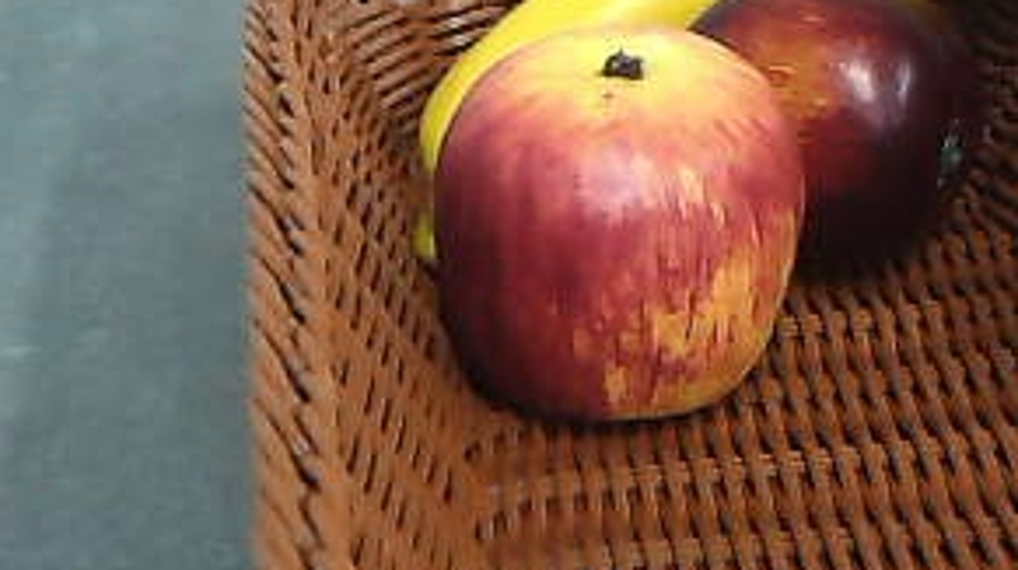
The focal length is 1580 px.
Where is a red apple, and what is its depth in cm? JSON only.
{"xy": [617, 173], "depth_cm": 27.4}
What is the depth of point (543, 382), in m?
0.300
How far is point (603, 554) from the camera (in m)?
0.284
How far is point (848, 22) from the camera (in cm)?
32.7
